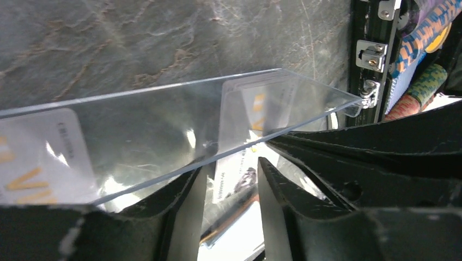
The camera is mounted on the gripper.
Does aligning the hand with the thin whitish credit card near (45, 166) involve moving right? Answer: no
